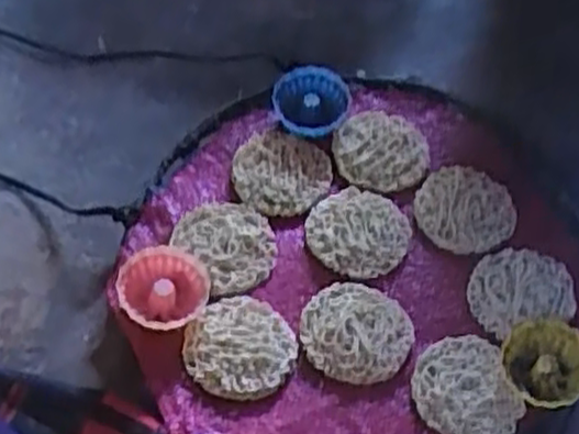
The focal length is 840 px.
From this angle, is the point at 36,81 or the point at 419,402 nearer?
the point at 419,402

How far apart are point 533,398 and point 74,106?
45.0 centimetres

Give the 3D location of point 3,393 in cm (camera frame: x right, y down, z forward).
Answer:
(-19.3, 11.9, 57.2)

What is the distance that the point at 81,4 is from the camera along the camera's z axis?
781 mm

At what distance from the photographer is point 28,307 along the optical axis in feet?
2.012

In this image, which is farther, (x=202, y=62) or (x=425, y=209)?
(x=202, y=62)

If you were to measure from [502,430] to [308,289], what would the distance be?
0.166 metres

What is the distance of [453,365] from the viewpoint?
1.884 ft

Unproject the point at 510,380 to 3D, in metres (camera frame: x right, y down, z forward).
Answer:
(0.151, 0.112, 0.566)

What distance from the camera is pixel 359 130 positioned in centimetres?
67.2

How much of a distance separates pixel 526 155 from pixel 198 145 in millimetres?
283

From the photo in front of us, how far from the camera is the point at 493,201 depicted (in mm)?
635

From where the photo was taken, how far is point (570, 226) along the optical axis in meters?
0.646

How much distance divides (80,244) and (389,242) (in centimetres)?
23.2

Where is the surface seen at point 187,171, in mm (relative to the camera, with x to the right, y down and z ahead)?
(-81, -36, 664)

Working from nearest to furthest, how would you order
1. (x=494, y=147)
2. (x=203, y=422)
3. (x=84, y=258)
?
(x=203, y=422) < (x=84, y=258) < (x=494, y=147)

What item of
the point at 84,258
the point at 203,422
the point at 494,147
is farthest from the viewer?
the point at 494,147

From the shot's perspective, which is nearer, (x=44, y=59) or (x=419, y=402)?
(x=419, y=402)

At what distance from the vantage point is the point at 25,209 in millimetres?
657

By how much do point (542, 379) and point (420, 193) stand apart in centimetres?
16.6

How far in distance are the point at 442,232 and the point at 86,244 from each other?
26.8 centimetres

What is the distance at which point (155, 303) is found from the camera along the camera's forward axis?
587mm

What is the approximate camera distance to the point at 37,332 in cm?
59.7
